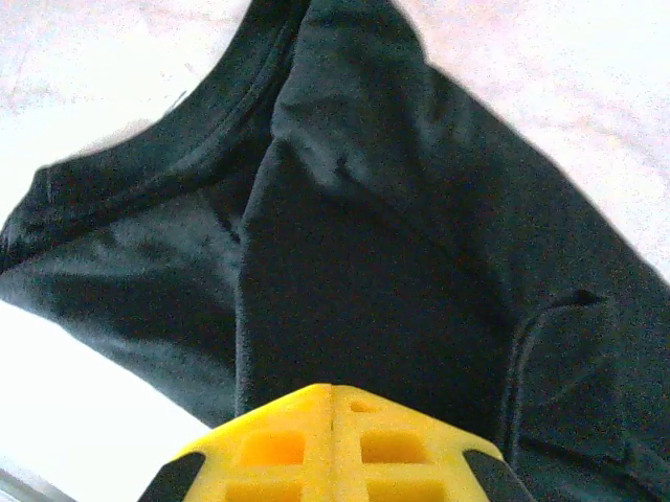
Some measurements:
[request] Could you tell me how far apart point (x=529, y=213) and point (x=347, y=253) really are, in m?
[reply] 0.109 m
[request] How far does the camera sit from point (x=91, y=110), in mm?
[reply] 193 mm
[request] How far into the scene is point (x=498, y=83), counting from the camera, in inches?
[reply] 9.1 in
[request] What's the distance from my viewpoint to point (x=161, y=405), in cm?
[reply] 20.4 cm
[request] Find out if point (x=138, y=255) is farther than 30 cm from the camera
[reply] no
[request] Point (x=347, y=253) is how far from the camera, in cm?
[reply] 19.4 cm
